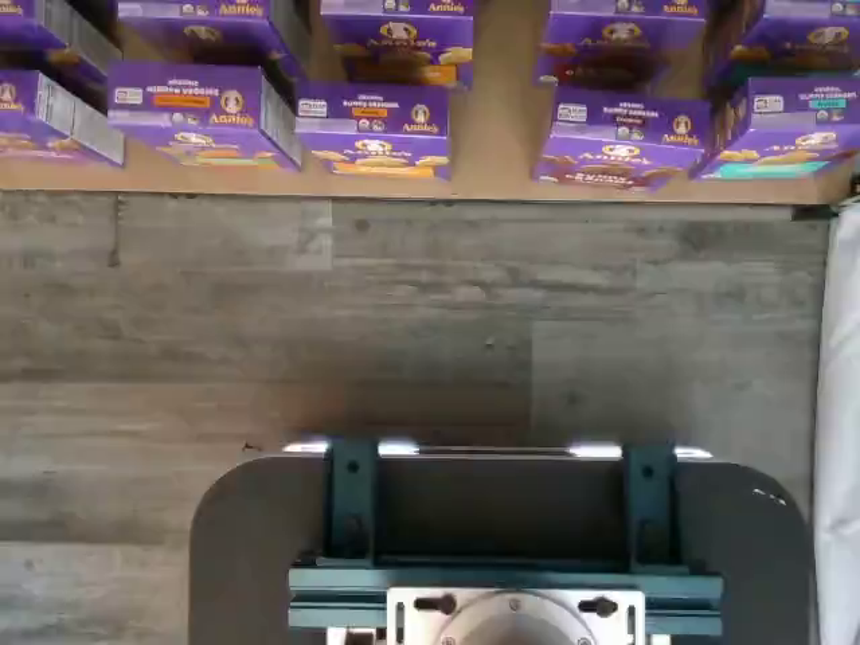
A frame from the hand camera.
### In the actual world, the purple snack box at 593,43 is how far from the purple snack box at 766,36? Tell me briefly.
About 159 millimetres.

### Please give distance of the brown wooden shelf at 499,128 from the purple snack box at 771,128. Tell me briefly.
Roughly 305 millimetres.

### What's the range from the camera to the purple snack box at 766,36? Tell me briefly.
761 millimetres, roughly.

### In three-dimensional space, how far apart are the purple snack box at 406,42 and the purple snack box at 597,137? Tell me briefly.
My estimate is 213 millimetres.

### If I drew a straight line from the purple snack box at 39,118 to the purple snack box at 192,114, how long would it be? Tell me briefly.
My estimate is 152 millimetres.

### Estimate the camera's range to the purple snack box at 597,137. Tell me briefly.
Approximately 725 millimetres.

